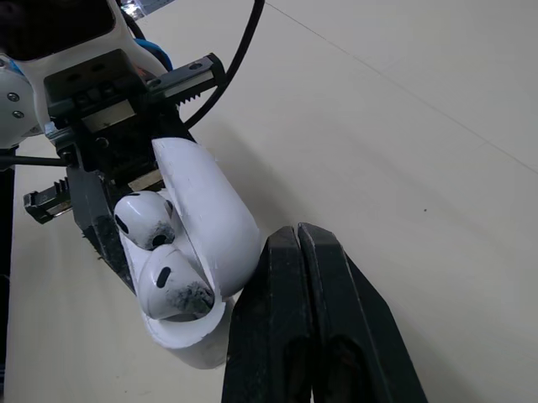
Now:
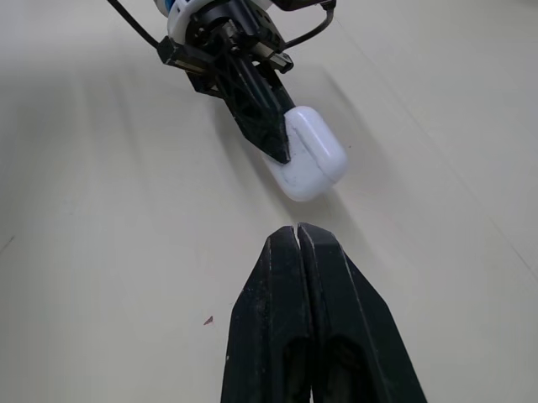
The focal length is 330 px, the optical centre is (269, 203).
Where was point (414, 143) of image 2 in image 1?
[499, 182]
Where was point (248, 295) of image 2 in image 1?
on the gripper
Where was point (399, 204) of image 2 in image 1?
[515, 277]
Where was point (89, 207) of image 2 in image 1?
[140, 376]
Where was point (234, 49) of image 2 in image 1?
moved
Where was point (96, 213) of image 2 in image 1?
[148, 383]
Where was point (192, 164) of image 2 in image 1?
hidden
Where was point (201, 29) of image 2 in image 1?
moved
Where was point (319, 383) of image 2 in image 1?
on the gripper
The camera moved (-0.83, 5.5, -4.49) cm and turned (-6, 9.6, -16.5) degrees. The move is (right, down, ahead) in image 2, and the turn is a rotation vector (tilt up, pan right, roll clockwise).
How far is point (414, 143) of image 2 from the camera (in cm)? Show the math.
Same point in image 1: (499, 182)
Lens distortion: small
Without the rotation = (499, 182) rotated by (6, -9.6, 16.5) degrees = (427, 204)
Shift in y = 204 − 143 = 61 px
Pixels from centre = 204 − 203 = 1 px
Depth = (focal length × move down − pixels from centre × move ahead) / shift = (330 × 5.5 − 1 × (-4.49)) / 61 = (1815 − (-4.49)) / 61 = 1819.49 / 61 = 29.8 cm
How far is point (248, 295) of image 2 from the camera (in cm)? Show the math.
Same point in image 1: it moves with the camera, so can't triangulate
Depth by eye ≈ 6.8 cm
